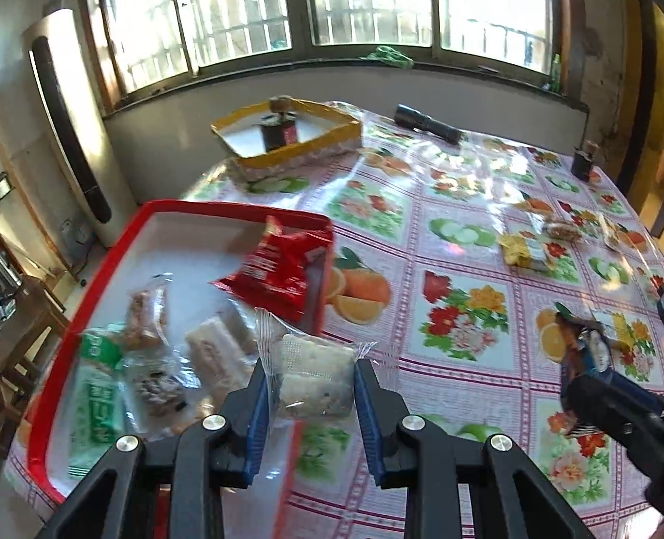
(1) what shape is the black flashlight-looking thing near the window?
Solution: It's a long cylinder with a wider head at one end.
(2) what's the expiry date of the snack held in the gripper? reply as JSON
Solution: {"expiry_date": null, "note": "can't tell from the photo"}
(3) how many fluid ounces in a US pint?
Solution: 16 US fluid ounces
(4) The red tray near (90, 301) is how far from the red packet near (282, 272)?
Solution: 17.8cm
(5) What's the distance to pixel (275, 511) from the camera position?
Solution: 12.6cm
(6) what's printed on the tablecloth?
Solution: It has a grid of checked bands framing pictures of flowers and fruit.
